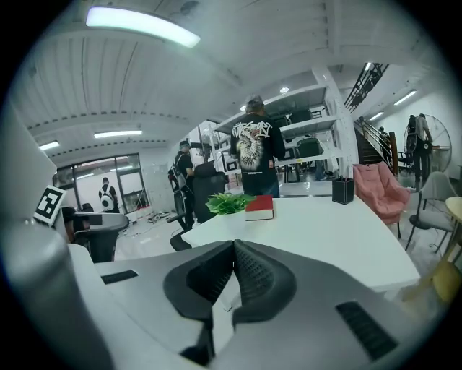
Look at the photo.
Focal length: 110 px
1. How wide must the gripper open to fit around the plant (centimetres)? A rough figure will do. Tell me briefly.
In reality, the plant is 8 centimetres wide.
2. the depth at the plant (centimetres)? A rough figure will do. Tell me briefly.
The plant sits 42 centimetres from the camera.
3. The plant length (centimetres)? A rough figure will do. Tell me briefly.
Judging from the image, the plant is about 16 centimetres long.
